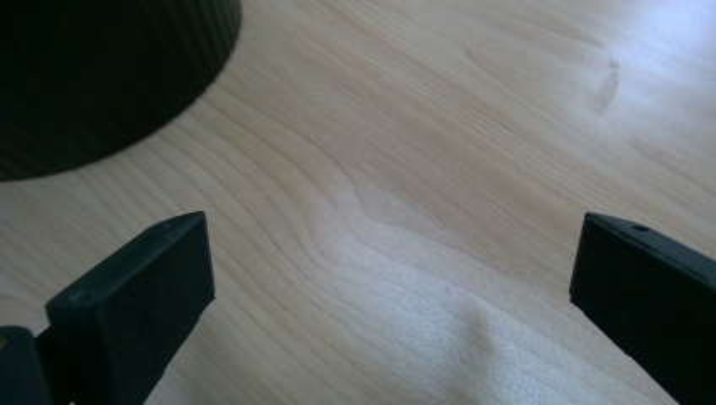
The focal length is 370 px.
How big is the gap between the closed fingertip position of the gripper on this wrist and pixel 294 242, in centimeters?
5.2

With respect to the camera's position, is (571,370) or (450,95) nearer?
(571,370)

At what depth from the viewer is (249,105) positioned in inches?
7.16

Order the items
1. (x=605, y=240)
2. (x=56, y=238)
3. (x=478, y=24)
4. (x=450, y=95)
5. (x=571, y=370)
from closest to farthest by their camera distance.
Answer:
1. (x=605, y=240)
2. (x=571, y=370)
3. (x=56, y=238)
4. (x=450, y=95)
5. (x=478, y=24)

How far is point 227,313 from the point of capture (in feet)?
0.451

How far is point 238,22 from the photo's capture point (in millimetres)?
205

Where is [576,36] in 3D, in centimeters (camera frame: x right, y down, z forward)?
(12.1, -9.2, 20.2)

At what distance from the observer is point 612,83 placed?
187mm

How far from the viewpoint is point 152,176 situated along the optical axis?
16.4cm

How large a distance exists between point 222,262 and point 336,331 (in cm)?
5.3

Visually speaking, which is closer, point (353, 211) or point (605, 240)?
point (605, 240)

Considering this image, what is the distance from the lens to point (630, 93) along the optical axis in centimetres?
18.4

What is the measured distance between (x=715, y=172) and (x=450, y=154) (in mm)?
118

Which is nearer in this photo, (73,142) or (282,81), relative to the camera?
(73,142)

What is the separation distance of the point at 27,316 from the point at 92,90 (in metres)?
0.089

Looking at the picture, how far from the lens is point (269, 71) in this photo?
19.2 cm

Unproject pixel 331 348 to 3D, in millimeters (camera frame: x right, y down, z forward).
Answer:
(-9, 53, 132)

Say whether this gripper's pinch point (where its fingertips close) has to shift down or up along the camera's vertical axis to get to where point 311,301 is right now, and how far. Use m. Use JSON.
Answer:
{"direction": "down", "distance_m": 0.031}

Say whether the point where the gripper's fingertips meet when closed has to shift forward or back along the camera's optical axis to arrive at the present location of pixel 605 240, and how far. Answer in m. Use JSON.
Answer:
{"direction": "back", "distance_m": 0.037}

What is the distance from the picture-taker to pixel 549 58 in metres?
0.194

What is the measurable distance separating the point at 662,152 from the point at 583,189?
46 mm

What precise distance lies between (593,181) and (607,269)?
0.342ft

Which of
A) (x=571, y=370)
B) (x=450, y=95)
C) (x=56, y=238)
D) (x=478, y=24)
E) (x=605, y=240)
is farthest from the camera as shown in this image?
(x=478, y=24)

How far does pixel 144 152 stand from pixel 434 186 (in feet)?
0.440

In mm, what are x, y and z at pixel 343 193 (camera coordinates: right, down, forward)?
(-6, -4, 160)

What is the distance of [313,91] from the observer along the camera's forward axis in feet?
0.609

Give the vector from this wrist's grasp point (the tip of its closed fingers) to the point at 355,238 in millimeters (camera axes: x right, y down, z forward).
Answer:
(-10, 9, 38)
